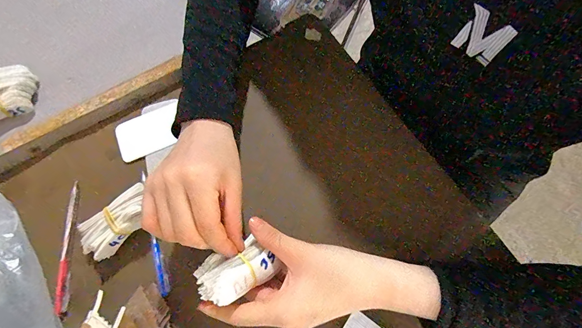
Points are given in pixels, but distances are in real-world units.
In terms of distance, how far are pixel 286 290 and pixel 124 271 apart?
0.190 meters

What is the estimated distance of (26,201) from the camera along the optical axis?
0.353 metres

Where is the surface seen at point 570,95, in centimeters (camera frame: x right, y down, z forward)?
(25.8, -6.3, 27.8)

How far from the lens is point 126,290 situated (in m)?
0.318

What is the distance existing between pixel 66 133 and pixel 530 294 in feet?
1.697

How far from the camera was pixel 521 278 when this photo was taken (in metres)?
0.283

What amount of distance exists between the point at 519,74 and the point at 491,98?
0.106 ft

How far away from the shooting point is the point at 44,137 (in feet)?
1.182

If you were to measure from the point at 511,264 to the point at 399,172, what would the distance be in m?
0.145

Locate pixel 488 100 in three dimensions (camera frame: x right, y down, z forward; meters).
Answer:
(0.216, -0.070, 0.332)

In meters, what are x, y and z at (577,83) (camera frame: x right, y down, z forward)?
(0.260, -0.073, 0.274)

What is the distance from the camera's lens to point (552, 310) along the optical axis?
26.0cm

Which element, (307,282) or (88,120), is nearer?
(307,282)

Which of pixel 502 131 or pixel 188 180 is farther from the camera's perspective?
pixel 502 131

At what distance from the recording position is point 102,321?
0.242 metres

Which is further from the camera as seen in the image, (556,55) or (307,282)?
(556,55)

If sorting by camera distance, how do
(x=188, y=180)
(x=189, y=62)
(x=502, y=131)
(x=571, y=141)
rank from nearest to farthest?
1. (x=188, y=180)
2. (x=571, y=141)
3. (x=502, y=131)
4. (x=189, y=62)

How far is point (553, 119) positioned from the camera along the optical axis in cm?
28.8

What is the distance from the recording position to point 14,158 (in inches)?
14.09

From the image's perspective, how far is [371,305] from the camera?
0.247 metres

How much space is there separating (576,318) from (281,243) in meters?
0.249

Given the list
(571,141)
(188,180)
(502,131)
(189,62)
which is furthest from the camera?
(189,62)

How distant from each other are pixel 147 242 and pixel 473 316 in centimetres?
34.2
